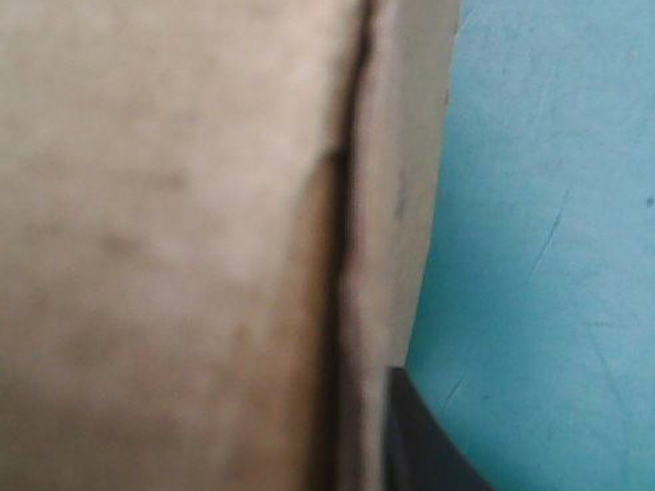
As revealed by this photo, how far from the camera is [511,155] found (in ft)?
0.90

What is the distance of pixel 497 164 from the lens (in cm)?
27.4

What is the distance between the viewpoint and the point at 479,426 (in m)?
0.28

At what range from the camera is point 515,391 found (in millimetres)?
277

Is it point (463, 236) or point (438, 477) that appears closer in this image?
point (438, 477)

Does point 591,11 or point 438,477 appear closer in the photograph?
point 438,477

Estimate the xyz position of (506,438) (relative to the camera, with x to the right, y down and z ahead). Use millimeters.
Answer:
(76, 82, 279)

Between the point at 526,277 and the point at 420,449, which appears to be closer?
the point at 420,449

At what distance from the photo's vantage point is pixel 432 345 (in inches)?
11.17

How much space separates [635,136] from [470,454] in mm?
149

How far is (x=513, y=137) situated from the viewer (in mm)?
273

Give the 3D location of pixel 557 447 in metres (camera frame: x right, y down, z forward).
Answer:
(0.097, 0.085, 0.275)

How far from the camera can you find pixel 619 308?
26.7cm

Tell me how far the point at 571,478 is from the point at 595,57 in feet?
0.57

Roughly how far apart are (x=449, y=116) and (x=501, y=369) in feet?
0.36

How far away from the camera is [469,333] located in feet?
0.92

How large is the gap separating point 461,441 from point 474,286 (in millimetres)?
67

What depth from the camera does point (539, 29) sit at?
10.57 inches

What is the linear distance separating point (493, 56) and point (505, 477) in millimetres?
178

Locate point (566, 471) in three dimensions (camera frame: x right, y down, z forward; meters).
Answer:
(0.100, 0.095, 0.275)
